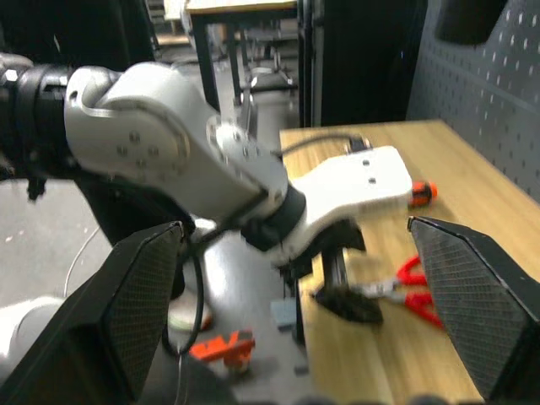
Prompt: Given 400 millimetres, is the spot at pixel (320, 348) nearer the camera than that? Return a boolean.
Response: True

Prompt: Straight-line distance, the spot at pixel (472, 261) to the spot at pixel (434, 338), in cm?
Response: 22.8

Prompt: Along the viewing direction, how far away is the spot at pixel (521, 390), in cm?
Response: 6.4

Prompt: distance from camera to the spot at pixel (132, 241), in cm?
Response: 8.2

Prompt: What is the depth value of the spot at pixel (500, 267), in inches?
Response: 2.7

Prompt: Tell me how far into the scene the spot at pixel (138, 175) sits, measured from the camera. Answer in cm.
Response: 19.3

